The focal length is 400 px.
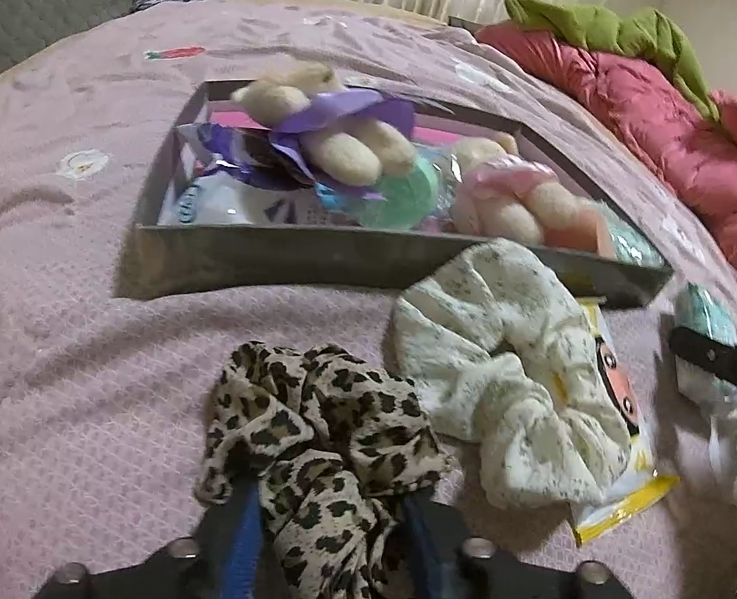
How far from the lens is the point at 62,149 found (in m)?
0.203

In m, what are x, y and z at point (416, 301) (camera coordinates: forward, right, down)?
(0.153, 0.018, 0.001)

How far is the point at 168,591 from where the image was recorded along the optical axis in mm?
51

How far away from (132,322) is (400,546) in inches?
4.42

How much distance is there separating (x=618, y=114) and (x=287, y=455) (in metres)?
0.986

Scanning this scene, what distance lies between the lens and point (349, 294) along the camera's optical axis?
15.1 cm

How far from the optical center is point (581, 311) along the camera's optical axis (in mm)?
156

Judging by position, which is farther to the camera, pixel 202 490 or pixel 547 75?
pixel 547 75

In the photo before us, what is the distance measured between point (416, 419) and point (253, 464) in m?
0.046

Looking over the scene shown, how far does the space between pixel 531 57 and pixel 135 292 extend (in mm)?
1093

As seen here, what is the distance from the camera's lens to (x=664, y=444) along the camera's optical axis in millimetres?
157

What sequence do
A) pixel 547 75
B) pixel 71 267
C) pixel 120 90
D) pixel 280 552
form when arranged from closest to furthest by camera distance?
pixel 280 552
pixel 71 267
pixel 120 90
pixel 547 75

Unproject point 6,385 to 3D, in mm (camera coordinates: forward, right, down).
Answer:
(94, -127, 24)

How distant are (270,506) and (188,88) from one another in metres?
0.364

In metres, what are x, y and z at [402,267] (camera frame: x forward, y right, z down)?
(0.154, 0.013, -0.013)

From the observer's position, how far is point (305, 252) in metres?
0.140

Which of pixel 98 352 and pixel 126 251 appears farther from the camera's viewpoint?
pixel 126 251

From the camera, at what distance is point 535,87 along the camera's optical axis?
605 millimetres

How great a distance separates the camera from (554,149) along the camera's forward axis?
318mm

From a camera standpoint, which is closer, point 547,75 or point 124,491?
point 124,491

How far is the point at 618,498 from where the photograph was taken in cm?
12.7

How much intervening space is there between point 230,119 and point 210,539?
291 mm

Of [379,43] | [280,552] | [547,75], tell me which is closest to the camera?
[280,552]
